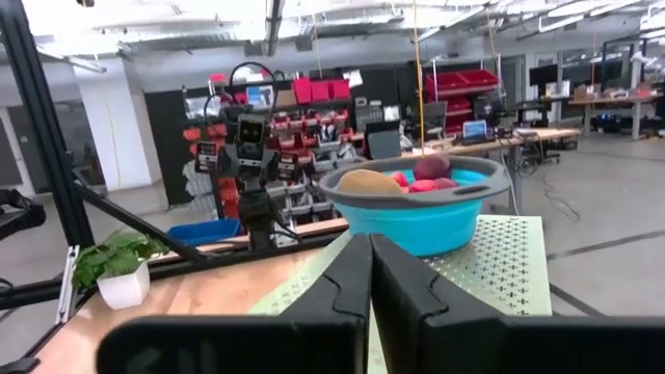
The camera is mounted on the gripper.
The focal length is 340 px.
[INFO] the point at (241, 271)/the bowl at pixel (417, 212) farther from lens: The point at (241, 271)
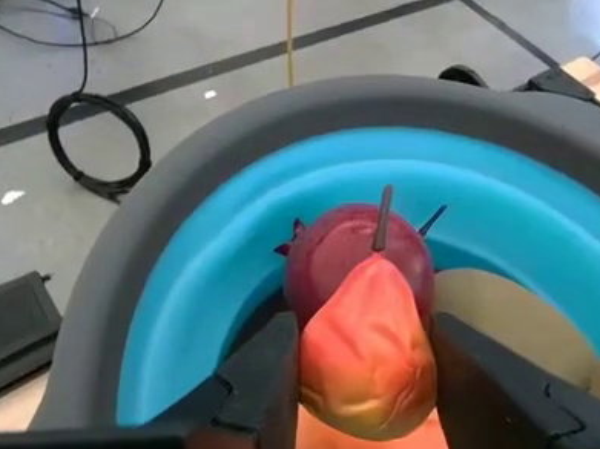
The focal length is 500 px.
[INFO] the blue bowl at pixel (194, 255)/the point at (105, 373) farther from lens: The blue bowl at pixel (194, 255)
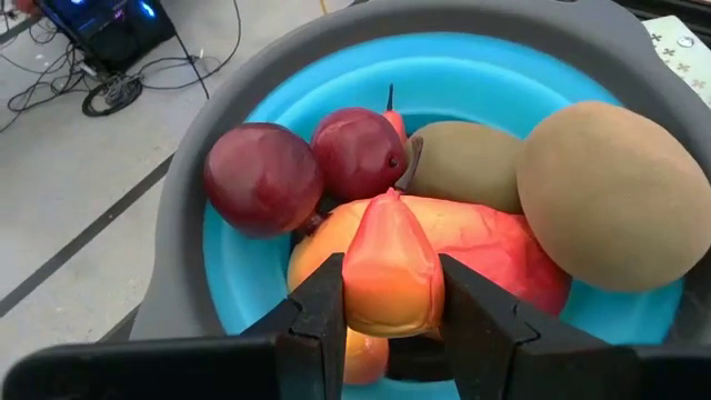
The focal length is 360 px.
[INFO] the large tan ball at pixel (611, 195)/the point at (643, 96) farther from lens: The point at (643, 96)
